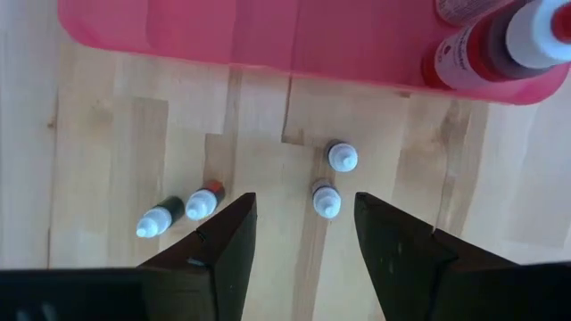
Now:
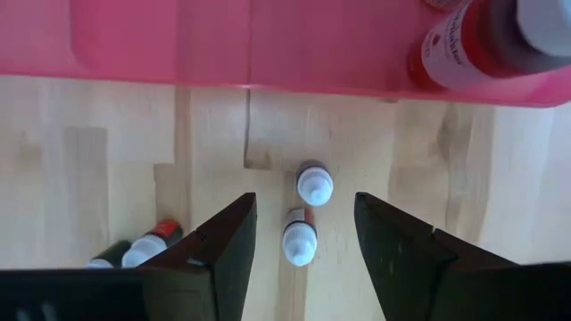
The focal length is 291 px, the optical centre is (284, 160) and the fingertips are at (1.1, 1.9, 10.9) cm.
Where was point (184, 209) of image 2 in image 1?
[228, 172]
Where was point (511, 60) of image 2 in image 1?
[501, 68]
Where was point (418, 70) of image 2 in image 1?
[430, 72]
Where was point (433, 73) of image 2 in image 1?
[442, 75]
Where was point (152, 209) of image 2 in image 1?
[200, 171]
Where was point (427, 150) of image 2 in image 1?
[431, 137]
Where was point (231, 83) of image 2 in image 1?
[276, 69]
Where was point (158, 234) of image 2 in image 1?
[210, 190]
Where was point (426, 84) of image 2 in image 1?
[434, 83]
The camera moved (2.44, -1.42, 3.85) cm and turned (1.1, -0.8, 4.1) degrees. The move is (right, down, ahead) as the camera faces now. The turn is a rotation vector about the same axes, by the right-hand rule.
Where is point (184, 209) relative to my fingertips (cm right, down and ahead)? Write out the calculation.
Same point in image 1: (228, 172)
Lens distortion: small
Corrected for the turn = (228, 172) rotated by (-1.1, 0.8, -4.1) degrees = (233, 181)
Shift in x = 233 - 184 = 49 px
Pixels from centre = 233 - 284 = -51 px
Depth = (focal length * move right - pixels from centre * move ahead) / shift = (291 * 2.44 - (-51) * 3.85) / 49 = (710.04 - (-196.35)) / 49 = 906.39 / 49 = 18.5 cm
Right of the camera = (x - centre x) * depth / focal length = (184 - 284) * 18.5 / 291 = -6.4 cm
Down from the camera = (y - centre y) * depth / focal length = (209 - 160) * 18.5 / 291 = 3.1 cm
From the fingertips = (right, down, depth) - fingertips = (-6.4, 3.1, 18.5) - (1.1, 1.9, 10.9) = (-7.5, 1.2, 7.6) cm
Between the fingers? no
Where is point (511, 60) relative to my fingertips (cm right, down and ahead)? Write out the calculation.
Same point in image 1: (501, 68)
Lens distortion: small
Corrected for the turn = (501, 68) rotated by (-1.1, 0.8, -4.1) degrees = (499, 58)
Shift in x = 499 - 511 = -12 px
Pixels from centre = 499 - 284 = 215 px
Depth = (focal length * move right - pixels from centre * move ahead) / shift = (291 * 2.44 - 215 * 3.85) / (-12) = (710.04 - 827.75) / (-12) = -117.71 / (-12) = 9.8 cm
Right of the camera = (x - centre x) * depth / focal length = (511 - 284) * 9.8 / 291 = 7.6 cm
Down from the camera = (y - centre y) * depth / focal length = (60 - 160) * 9.8 / 291 = -3.4 cm
From the fingertips = (right, down, depth) - fingertips = (7.6, -3.4, 9.8) - (1.1, 1.9, 10.9) = (6.5, -5.3, -1.1) cm
Between the fingers? no
